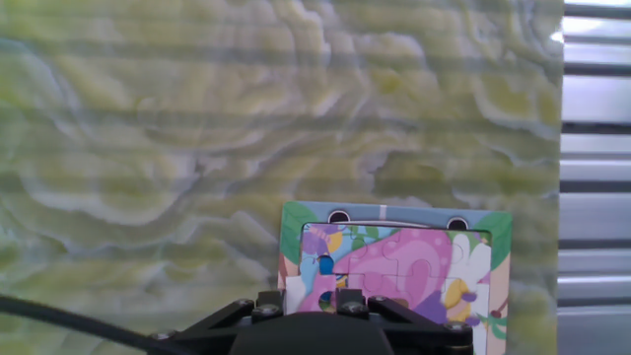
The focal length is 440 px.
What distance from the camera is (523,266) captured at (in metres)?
0.294

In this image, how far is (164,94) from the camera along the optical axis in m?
0.269

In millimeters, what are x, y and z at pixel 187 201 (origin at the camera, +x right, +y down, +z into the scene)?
(-79, 17, 270)

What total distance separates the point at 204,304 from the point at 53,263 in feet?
0.295

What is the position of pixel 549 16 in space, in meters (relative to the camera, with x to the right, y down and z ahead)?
(0.154, -0.105, 0.298)

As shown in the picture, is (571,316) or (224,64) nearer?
(224,64)

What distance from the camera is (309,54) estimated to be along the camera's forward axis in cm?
27.9

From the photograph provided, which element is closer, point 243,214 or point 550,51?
point 243,214

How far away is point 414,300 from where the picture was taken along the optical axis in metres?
0.280

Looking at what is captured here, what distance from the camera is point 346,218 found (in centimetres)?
27.6

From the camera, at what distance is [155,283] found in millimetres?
267

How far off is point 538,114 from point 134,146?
25.8cm

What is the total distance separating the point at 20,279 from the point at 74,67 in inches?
5.01

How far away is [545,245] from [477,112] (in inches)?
3.88

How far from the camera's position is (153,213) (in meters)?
0.268

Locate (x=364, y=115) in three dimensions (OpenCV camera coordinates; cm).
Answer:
(2.9, -3.7, 28.3)

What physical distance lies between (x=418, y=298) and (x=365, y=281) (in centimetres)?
3.6

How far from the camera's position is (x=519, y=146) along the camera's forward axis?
29.5 centimetres

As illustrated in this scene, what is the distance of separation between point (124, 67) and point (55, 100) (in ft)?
0.143

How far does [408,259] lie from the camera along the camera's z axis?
0.280 meters

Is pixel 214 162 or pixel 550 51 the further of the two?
pixel 550 51
